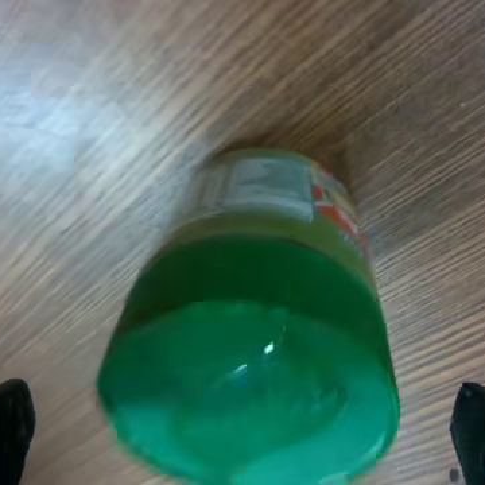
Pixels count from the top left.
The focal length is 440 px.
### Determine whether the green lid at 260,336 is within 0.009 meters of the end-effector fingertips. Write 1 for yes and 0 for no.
0

